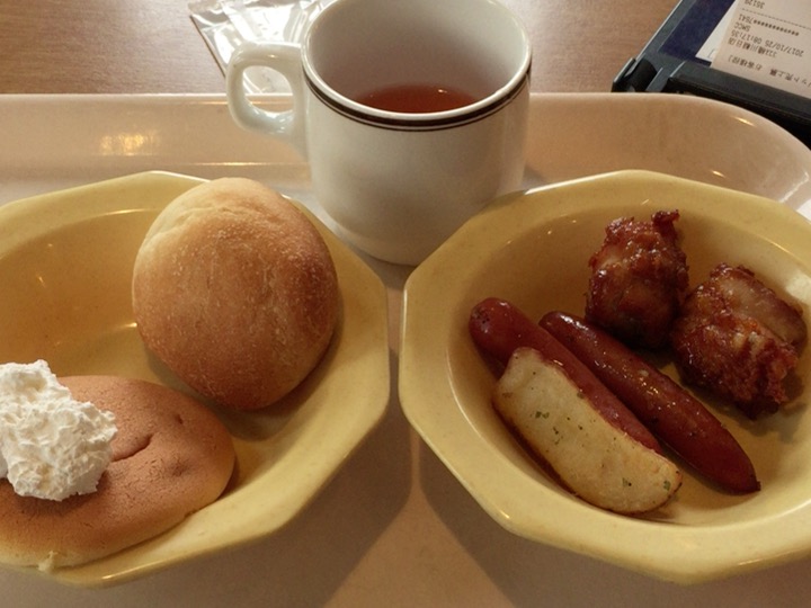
* **physical length of the mug handle:** 47 millimetres
* **the mug handle vs the fried chicken piece near (738, 340) farther:** the mug handle
* **the mug handle est. width:** 29 millimetres
